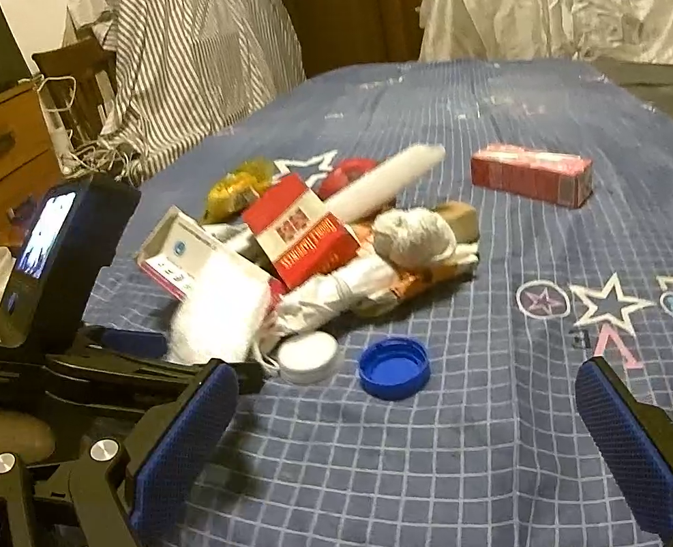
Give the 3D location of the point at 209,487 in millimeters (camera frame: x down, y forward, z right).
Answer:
(110, 191, -69)

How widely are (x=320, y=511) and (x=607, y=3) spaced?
1.646m

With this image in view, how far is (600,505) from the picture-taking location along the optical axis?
135 millimetres

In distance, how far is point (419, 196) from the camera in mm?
415

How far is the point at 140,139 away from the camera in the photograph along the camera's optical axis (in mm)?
1255

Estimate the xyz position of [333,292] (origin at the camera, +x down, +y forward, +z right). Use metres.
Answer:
(0.012, 0.271, -0.002)

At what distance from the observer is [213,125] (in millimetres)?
1433

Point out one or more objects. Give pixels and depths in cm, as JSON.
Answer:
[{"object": "red carton", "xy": [534, 173], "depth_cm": 36.2}, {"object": "blue cap", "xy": [393, 368], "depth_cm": 23.3}]

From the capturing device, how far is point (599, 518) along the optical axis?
5.10 inches

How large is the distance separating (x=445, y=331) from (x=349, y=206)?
12.0cm

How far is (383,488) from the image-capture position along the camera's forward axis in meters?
0.174

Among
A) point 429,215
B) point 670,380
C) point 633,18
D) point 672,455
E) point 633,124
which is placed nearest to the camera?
point 672,455

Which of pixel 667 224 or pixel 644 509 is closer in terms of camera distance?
pixel 644 509

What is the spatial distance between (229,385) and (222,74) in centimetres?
166.4

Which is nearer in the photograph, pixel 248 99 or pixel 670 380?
pixel 670 380

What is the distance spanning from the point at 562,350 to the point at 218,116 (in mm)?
1519

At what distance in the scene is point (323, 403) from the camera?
22.7 centimetres

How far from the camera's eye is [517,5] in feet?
3.873
